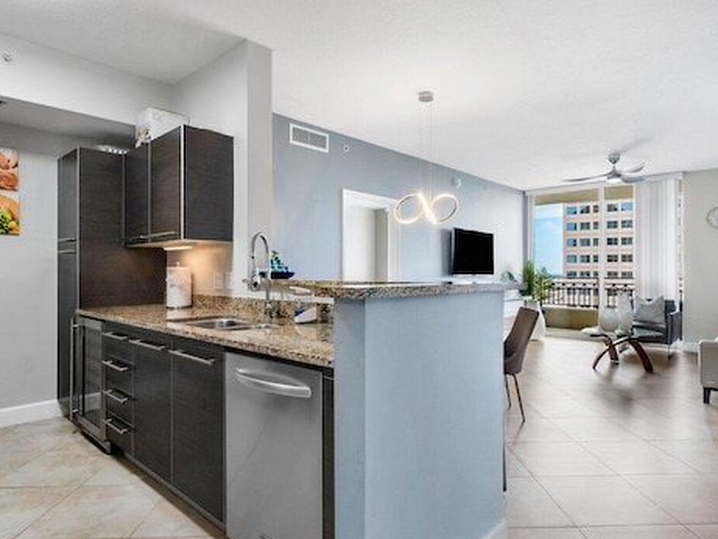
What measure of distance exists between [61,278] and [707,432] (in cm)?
500

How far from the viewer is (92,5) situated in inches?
108

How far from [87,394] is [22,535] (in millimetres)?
1140

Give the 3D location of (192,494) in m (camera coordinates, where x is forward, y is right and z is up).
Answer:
(2.06, -0.74, -1.01)

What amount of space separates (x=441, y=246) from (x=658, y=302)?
10.2ft

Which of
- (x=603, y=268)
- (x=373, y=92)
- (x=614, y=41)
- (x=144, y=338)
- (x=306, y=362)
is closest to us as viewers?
(x=306, y=362)

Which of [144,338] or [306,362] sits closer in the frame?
[306,362]

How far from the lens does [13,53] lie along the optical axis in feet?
10.1

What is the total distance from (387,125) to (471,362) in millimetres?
3659

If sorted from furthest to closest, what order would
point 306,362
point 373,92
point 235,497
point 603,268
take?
point 603,268, point 373,92, point 235,497, point 306,362

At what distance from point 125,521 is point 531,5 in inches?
135

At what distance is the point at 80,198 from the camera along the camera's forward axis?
11.0 ft

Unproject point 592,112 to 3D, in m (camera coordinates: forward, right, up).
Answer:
(4.32, 2.24, 1.49)

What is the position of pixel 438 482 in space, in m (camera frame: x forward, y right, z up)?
(1.53, 0.27, -0.72)

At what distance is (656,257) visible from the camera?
23.0 feet

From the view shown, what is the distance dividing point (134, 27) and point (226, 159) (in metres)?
0.95

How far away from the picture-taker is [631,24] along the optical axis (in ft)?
9.13

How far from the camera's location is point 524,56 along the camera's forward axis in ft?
10.7

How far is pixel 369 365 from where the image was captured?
130 cm

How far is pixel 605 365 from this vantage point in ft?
18.3

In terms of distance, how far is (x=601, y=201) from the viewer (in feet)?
25.6

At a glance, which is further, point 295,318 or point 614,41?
point 614,41

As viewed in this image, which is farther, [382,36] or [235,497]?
[382,36]
